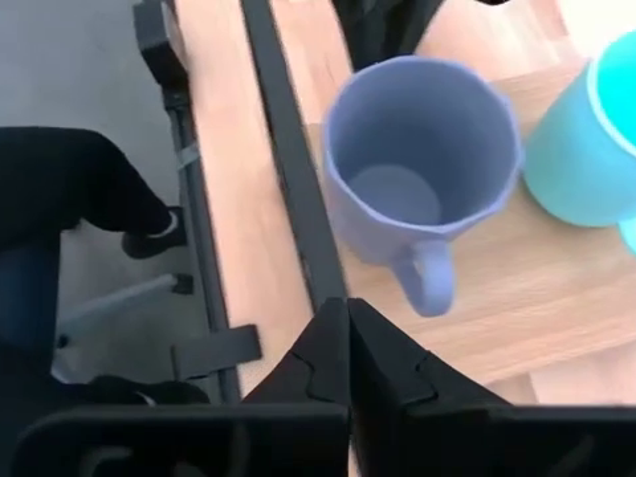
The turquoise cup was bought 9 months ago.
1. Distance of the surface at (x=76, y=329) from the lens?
That's 1.061 m.
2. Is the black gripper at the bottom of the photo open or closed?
Closed
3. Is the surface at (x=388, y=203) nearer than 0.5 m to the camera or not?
yes
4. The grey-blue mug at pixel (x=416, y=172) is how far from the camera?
Roughly 0.265 m.
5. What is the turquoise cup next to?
The purple-blue mug
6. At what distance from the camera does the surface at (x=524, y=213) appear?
0.294 m, roughly.
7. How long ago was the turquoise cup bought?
9 months ago
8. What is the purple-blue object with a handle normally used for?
It is used for holding drinks such as coffee or tea.
